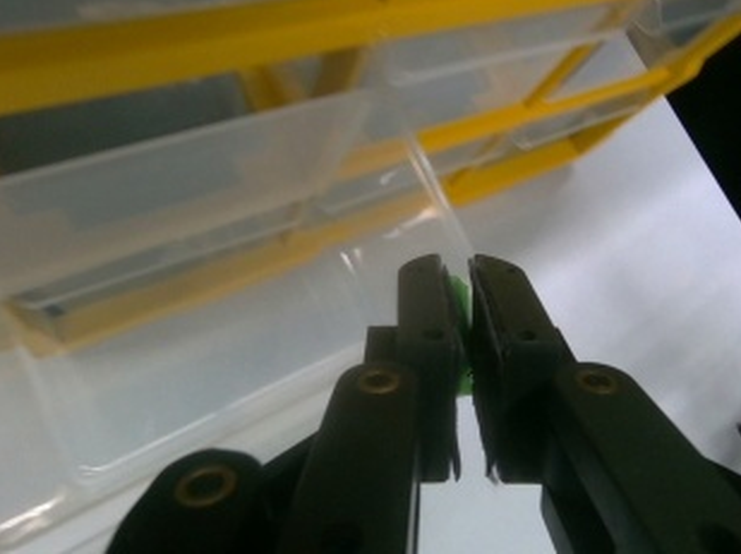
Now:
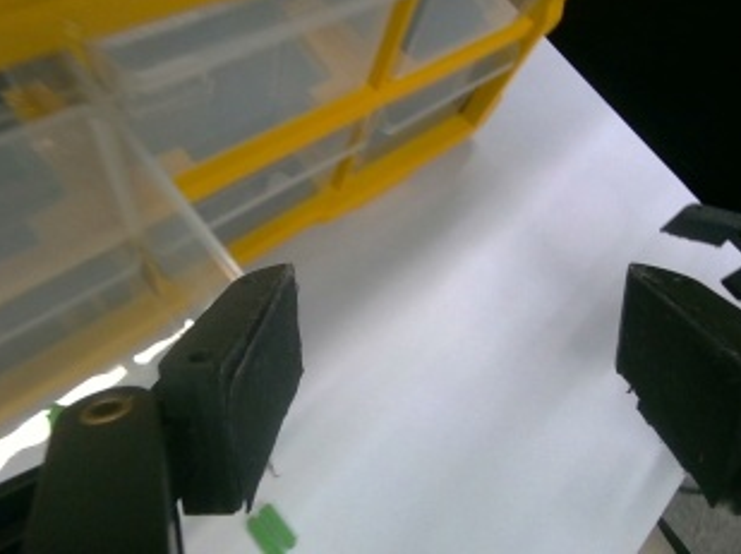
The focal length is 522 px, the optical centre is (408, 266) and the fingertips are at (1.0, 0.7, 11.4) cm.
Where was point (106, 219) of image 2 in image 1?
[298, 178]
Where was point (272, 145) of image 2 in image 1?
[434, 138]
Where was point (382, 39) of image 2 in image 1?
[550, 72]
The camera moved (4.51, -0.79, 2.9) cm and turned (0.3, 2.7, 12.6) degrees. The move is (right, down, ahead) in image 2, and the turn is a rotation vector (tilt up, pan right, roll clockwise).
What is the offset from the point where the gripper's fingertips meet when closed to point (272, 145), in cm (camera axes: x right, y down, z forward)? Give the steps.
Match in image 1: (434, 138)
Lens distortion: small
With the camera's turn undone = (434, 138) rotated by (-0.3, -2.7, -12.6) degrees = (381, 141)
Parallax in x = 381 - 272 = 109 px
Pixels from centre = 381 - 408 = -27 px
Depth = (focal length · move right - pixels from centre · move ahead) / parallax = (522 · 4.51 - (-27) · 2.9) / 109 = (2354.22 - (-78.3)) / 109 = 2432.52 / 109 = 22.3 cm
Right of the camera = (x - centre x) · depth / focal length = (272 - 408) · 22.3 / 522 = -5.8 cm
Down from the camera = (y - centre y) · depth / focal length = (145 - 266) · 22.3 / 522 = -5.2 cm
From the fingertips = (right, down, depth) - fingertips = (-5.8, -5.2, 22.3) - (1.0, 0.7, 11.4) = (-6.8, -5.9, 10.9) cm
Would the fingertips close on that exact spot? no
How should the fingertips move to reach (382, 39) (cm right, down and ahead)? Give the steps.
Match in image 1: (550, 72)
Lens distortion: small
With the camera's turn undone = (550, 72) rotated by (-0.3, -2.7, -12.6) degrees = (479, 54)
Parallax in x = 479 - 382 = 97 px
Pixels from centre = 479 - 408 = 71 px
Depth = (focal length · move right - pixels from centre · move ahead) / parallax = (522 · 4.51 - 71 · 2.9) / 97 = (2354.22 - 205.9) / 97 = 2148.32 / 97 = 22.1 cm
Right of the camera = (x - centre x) · depth / focal length = (382 - 408) · 22.1 / 522 = -1.1 cm
Down from the camera = (y - centre y) · depth / focal length = (39 - 266) · 22.1 / 522 = -9.6 cm
From the fingertips = (right, down, depth) - fingertips = (-1.1, -9.6, 22.1) - (1.0, 0.7, 11.4) = (-2.1, -10.3, 10.7) cm
Would the fingertips close on that exact spot? no
